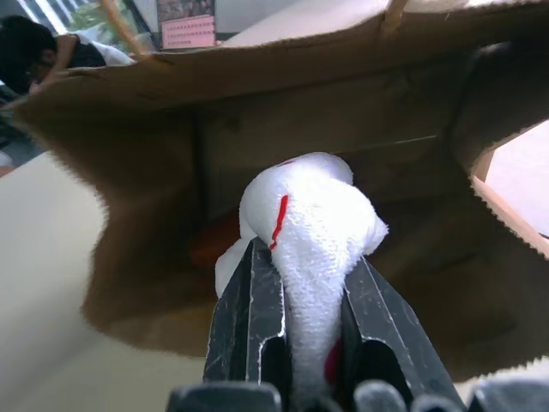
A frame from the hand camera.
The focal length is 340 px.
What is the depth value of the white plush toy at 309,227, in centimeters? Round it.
7 centimeters

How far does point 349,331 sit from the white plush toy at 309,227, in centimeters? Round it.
2 centimeters

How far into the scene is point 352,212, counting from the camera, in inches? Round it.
3 inches

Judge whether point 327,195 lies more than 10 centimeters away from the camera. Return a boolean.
false

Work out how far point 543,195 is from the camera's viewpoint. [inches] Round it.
7 inches

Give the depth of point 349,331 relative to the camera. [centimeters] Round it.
6 centimeters

